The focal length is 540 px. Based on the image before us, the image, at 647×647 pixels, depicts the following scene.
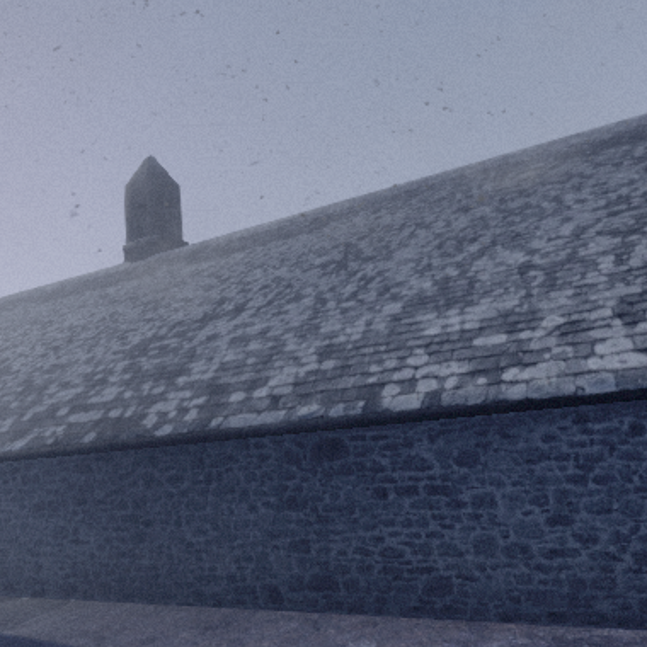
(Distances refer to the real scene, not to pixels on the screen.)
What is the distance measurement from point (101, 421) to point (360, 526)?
625 cm

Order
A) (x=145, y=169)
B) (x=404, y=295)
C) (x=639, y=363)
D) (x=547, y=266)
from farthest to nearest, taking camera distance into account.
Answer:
(x=145, y=169) → (x=404, y=295) → (x=547, y=266) → (x=639, y=363)

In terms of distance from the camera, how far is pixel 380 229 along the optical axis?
1385cm

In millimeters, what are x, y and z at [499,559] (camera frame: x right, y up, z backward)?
(2404, -3168, -7195)

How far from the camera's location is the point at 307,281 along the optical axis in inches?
514

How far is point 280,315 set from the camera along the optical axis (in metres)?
12.1

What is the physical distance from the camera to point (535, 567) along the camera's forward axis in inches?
273

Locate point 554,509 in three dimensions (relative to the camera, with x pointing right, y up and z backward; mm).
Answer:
(3039, -2433, -6861)

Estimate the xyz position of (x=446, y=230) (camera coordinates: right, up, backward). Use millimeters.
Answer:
(2825, 2100, -11920)

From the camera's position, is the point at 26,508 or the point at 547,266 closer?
the point at 547,266

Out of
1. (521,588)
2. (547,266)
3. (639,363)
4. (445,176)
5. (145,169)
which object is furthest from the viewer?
(145,169)

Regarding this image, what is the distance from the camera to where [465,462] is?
24.7ft

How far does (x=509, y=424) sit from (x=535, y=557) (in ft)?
5.66

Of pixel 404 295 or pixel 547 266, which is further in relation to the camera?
pixel 404 295

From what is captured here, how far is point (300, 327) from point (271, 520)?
148 inches

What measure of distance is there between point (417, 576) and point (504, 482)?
190cm

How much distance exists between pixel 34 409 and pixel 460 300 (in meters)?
10.4

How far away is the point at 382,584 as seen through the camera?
808 cm

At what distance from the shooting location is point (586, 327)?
7.46 m

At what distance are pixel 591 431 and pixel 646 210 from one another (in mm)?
4753

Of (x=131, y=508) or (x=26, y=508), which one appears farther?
(x=26, y=508)

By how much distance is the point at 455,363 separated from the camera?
8202 mm

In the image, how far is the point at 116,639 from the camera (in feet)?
29.4
